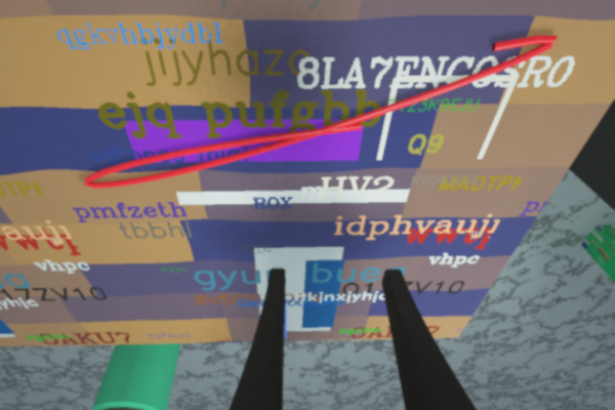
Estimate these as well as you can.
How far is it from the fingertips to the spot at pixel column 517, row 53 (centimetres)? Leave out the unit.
15.1

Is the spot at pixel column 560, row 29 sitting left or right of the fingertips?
right

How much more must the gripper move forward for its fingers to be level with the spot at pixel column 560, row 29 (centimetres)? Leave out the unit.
10.9

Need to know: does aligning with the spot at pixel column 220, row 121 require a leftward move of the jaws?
yes

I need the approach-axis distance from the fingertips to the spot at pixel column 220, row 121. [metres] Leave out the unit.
0.101

